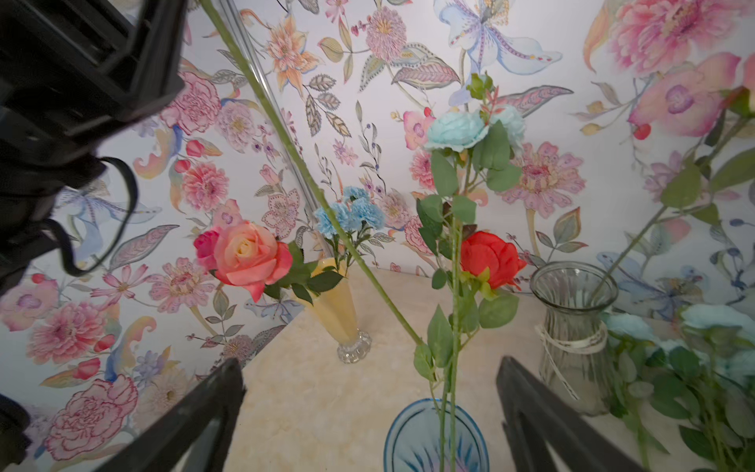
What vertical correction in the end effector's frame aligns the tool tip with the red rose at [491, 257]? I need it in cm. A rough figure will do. down: 8 centimeters
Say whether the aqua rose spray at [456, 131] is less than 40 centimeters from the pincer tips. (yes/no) yes
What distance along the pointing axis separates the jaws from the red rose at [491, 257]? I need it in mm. about 197 millimeters
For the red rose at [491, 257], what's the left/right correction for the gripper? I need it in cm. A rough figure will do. right: 14 centimeters
